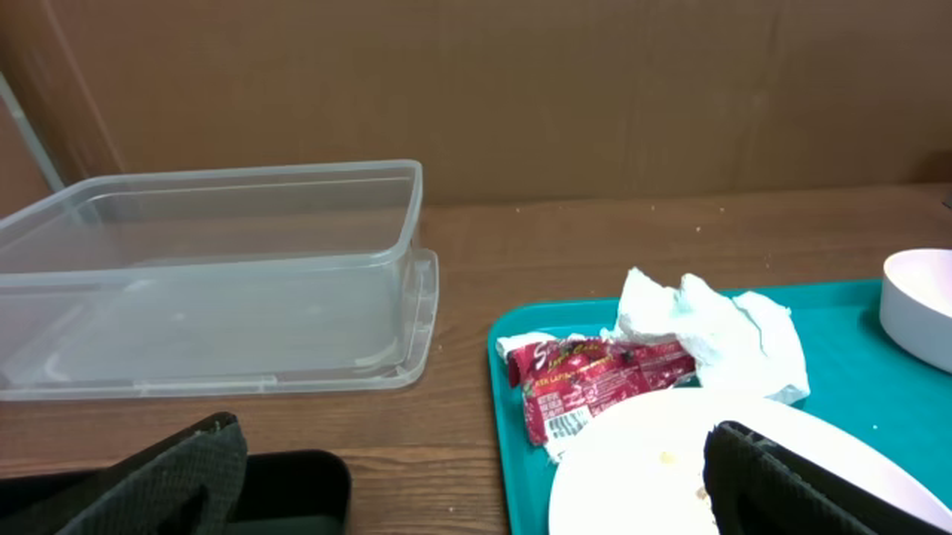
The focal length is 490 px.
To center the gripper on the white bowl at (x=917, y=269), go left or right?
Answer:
Right.
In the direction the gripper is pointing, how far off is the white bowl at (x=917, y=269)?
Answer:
26.5 centimetres.
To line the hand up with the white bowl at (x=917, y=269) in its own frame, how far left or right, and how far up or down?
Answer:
Right 34.1 centimetres and down 9.2 centimetres.
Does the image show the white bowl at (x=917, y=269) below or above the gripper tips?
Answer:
Above.
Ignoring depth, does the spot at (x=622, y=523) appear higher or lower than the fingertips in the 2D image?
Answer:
Lower.
